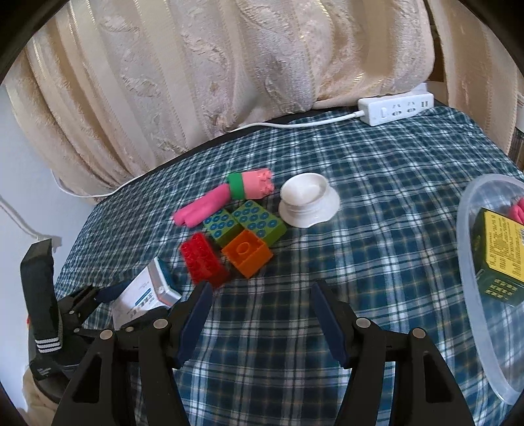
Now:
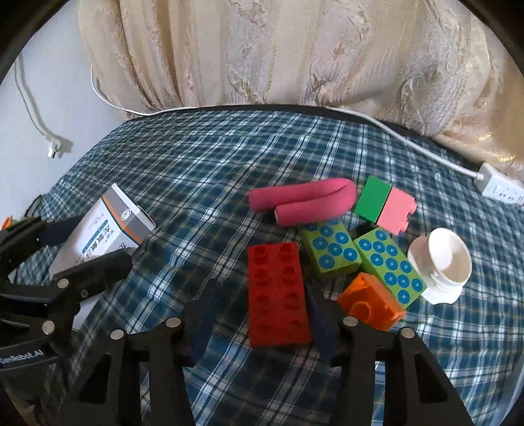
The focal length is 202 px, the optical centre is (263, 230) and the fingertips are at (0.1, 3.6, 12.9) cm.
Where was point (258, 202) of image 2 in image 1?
[178, 220]
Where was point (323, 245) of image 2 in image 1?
[215, 226]
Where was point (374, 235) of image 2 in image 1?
[244, 206]
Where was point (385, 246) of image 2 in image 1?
[250, 209]
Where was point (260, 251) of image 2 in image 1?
[185, 245]
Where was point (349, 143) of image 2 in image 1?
[243, 153]
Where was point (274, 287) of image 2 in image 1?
[197, 259]
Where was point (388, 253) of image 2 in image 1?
[252, 212]
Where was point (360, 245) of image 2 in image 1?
[235, 215]
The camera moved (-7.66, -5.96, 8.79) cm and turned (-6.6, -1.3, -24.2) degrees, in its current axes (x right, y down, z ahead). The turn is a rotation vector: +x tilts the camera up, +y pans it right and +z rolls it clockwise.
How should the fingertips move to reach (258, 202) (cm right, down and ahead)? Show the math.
Match in image 1: (178, 220)
Lens distortion: too large to triangulate
Estimated depth ≈ 14.2 cm
Right of the camera = (x − centre x) × depth ÷ focal length = (258 − 263) × 14.2 ÷ 202 = -0.4 cm
Down from the camera = (y − centre y) × depth ÷ focal length = (202 − 230) × 14.2 ÷ 202 = -2.0 cm
Offset = (right, down, depth) − fingertips = (-0.4, -2.0, 14.2) − (0.1, 3.6, 12.9) = (-0.5, -5.6, 1.3) cm
Would the fingertips close on that exact spot? no
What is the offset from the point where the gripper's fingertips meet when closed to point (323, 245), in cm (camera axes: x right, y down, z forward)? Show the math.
Match in image 1: (215, 226)
Lens distortion: small
With the camera's turn undone = (215, 226) rotated by (6.6, 1.3, 24.2) degrees = (230, 185)
Shift in x = 230 − 323 = -93 px
Pixels from centre = 230 − 263 = -33 px
Depth = (focal length × move right − pixels from centre × move ahead) ÷ shift = (202 × (-7.66) − (-33) × 8.79) ÷ (-93) = (-1547.32 − (-290.07)) ÷ (-93) = -1257.25 ÷ (-93) = 13.5 cm
Right of the camera ≈ 4.2 cm
Down from the camera ≈ 1.0 cm
Offset = (right, down, depth) − fingertips = (4.2, 1.0, 13.5) − (0.1, 3.6, 12.9) = (4.1, -2.6, 0.6) cm
Would the fingertips close on that exact spot? no
